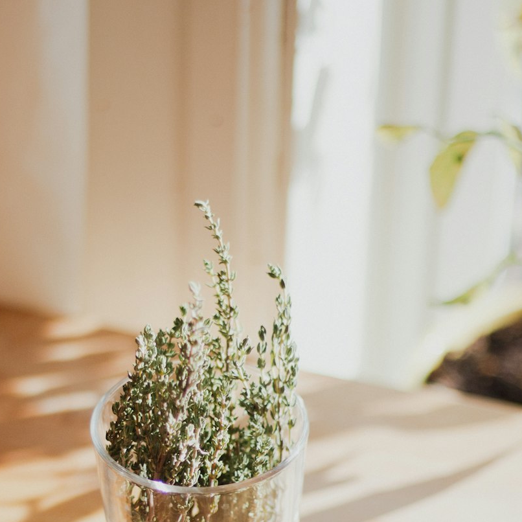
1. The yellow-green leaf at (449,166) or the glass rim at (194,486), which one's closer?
the glass rim
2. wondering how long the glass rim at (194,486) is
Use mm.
70 mm
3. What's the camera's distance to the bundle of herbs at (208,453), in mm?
528 mm
